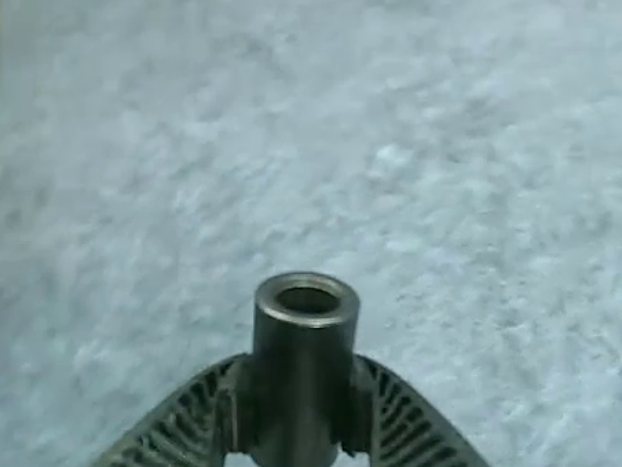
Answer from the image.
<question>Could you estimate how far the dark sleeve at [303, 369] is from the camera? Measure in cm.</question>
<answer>roughly 10.8 cm</answer>
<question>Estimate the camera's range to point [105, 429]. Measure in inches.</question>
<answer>roughly 6.9 in</answer>
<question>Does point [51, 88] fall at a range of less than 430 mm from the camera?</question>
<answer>yes</answer>
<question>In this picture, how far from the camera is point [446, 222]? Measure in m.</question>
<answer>roughly 0.178 m</answer>
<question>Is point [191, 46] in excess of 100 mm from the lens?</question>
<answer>yes</answer>
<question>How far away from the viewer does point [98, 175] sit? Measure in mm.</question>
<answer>roughly 211 mm</answer>
